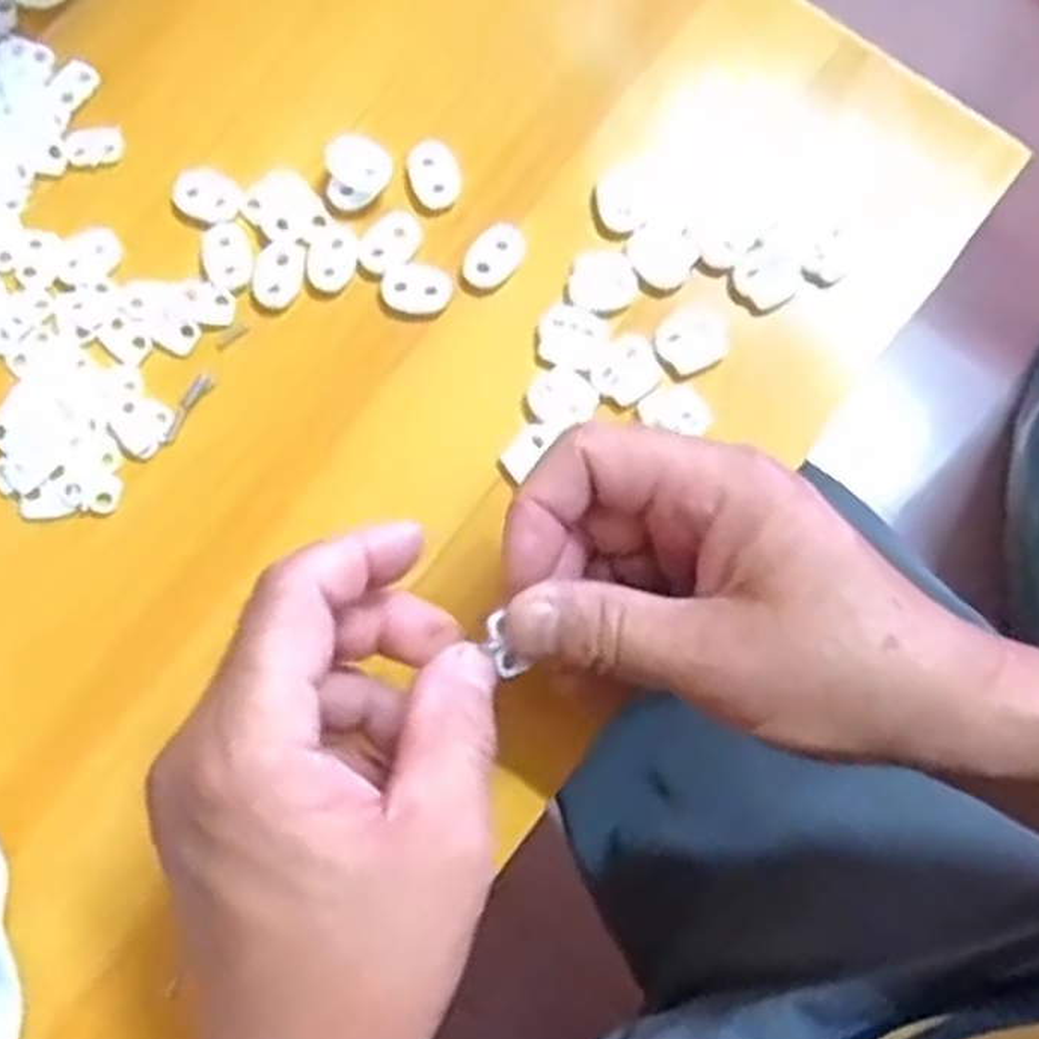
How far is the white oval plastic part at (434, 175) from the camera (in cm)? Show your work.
Edges: (434, 139), (434, 212)
True size ≈ 2.5 cm
Apparent size = 212 − 139 = 73 px
Focal length ≈ 1160 px
Distance = focal length × true size / apparent size = 1160 × 2.5 / 73 = 39.7 cm
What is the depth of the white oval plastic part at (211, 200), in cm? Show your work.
Edges: (170, 196), (242, 196)
True size ≈ 2.4 cm
Apparent size = 242 − 170 = 72 px
Distance = focal length × true size / apparent size = 1160 × 2.4 / 72 = 38.7 cm
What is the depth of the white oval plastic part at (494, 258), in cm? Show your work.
Edges: (517, 228), (468, 287)
True size ≈ 2.6 cm
Apparent size = √((517 − 468)² + (287 − 228)²) = 77 px
Distance = focal length × true size / apparent size = 1160 × 2.6 / 77 = 39.2 cm
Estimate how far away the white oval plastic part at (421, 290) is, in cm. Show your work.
Edges: (379, 289), (454, 289)
True size ≈ 2.5 cm
Apparent size = 454 − 379 = 75 px
Distance = focal length × true size / apparent size = 1160 × 2.5 / 75 = 38.7 cm
